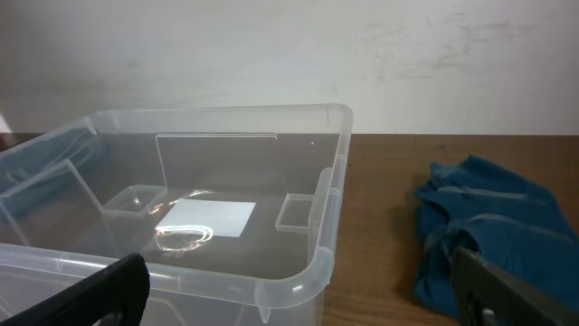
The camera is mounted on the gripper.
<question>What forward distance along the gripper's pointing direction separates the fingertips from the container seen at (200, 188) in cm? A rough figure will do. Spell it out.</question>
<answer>thirty-four centimetres</answer>
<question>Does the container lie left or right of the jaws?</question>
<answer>left</answer>
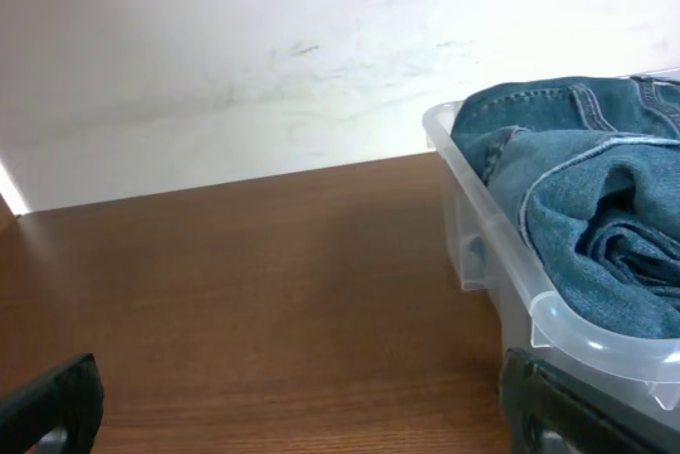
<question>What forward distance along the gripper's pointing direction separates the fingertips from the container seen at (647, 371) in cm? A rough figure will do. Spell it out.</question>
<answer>two centimetres</answer>
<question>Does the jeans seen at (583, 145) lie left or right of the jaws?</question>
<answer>right</answer>
